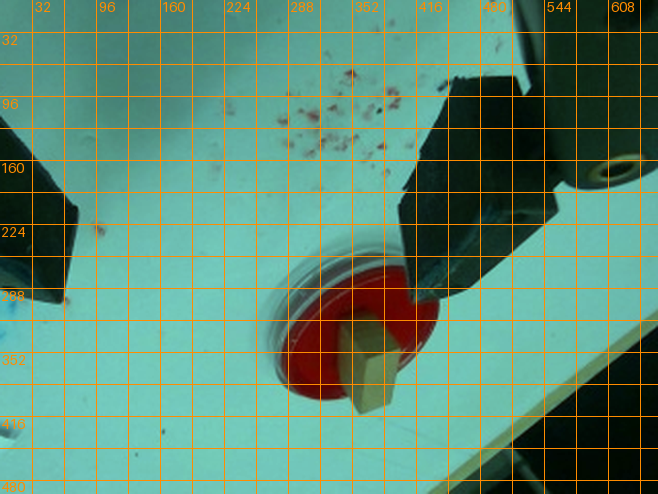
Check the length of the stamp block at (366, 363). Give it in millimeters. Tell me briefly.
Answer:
Roughly 40 millimetres at its longest.
